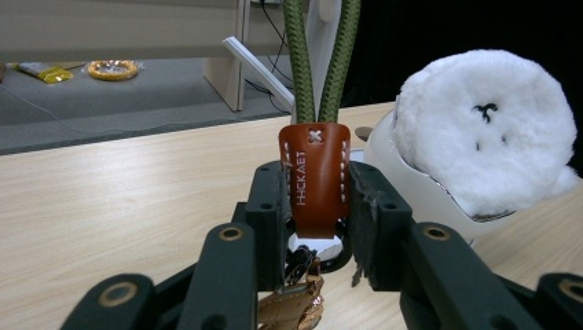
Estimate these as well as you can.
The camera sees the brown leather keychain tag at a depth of 9.8 cm.
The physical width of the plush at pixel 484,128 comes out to 14.4 cm.
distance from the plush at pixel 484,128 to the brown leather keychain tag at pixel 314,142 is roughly 19.5 cm
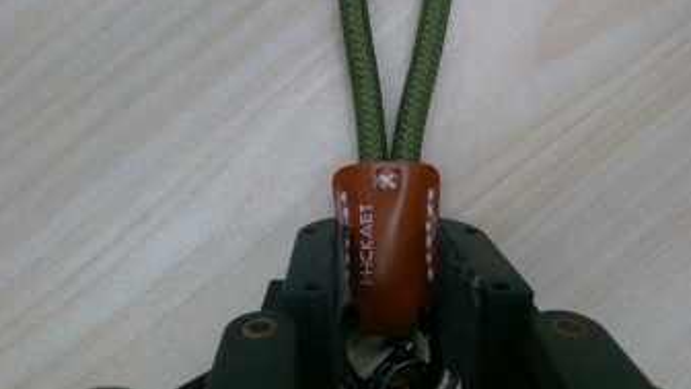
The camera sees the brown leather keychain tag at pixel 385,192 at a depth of 8.6 cm.
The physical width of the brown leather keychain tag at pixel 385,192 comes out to 1.8 cm.
